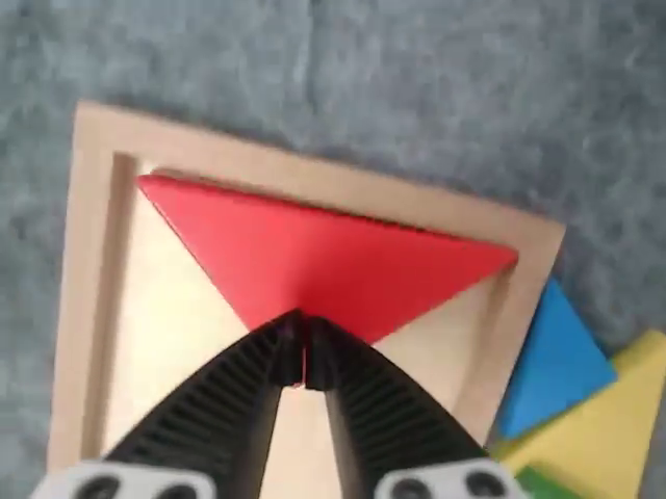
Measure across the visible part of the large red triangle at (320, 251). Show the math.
Physical span ≈ 2.7 cm
Edge pixels: (307, 313), (330, 209)
Apparent span = √((330 − 307)² + (313 − 209)²) = 107 px
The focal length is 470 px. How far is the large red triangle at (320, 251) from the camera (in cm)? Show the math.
Depth = focal length × physical span ÷ apparent span = 470 × 2.7 ÷ 107 = 11.9 cm
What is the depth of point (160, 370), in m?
0.129
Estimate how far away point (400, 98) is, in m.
0.112
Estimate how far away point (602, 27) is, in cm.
10.7
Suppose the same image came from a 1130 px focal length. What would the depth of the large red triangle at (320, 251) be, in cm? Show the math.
Depth = focal length × physical span ÷ apparent span = 1130 × 2.7 ÷ 107 = 28.5 cm
